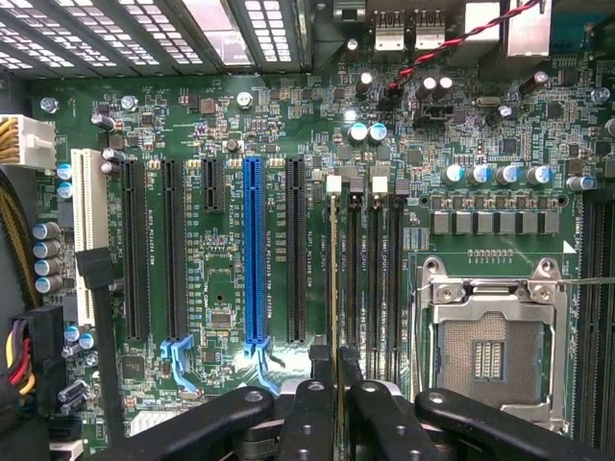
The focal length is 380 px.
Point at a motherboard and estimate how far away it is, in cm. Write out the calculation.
Position in the image: (279, 215)
Edges: (60, 260), (580, 241)
Apparent size = √((580 - 60)² + (260 - 241)²) = 520 px
Physical size ≈ 26.3 cm
Distance from the camera = focal length · physical size / apparent size = 380 · 26.3 / 520 = 19.2 cm
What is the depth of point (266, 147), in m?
0.187
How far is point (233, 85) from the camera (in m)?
0.187
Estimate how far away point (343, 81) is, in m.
0.184
